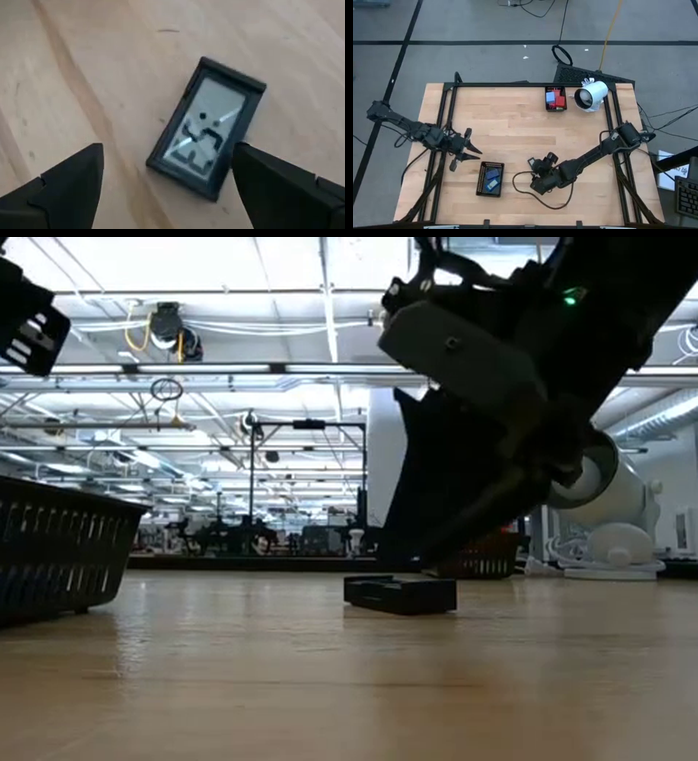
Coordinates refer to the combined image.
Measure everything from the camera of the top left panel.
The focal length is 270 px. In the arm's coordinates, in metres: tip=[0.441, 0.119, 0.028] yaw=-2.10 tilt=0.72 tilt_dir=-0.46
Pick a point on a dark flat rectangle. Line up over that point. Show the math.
Dark flat rectangle: pixel (208, 129)
Spot straight below the gripper: (166, 158)
Error right in the image ≈ 0.020 m
Error up in the image ≈ 0.013 m
Image right, in the arm's axes = (cos(yaw), sin(yaw)) = (cos(-2.10), sin(-2.10)) = (-0.505, -0.863)
Image up, in the arm's axes = (-sin(yaw), cos(yaw)) = (0.863, -0.505)
Move = error right * image right + error up * image up = 0.020 * (-0.505, -0.863) + 0.013 * (0.863, -0.505) = (0.001, -0.024) m
Goal = tip + move = (0.441, 0.119) + (0.001, -0.024) = (0.442, 0.095) m
Length of the move = sqrt(0.001^2 + (-0.024)^2) = 0.024 m
Lined up already (within 0.02 m)? 0.024 >= 0.02, so no
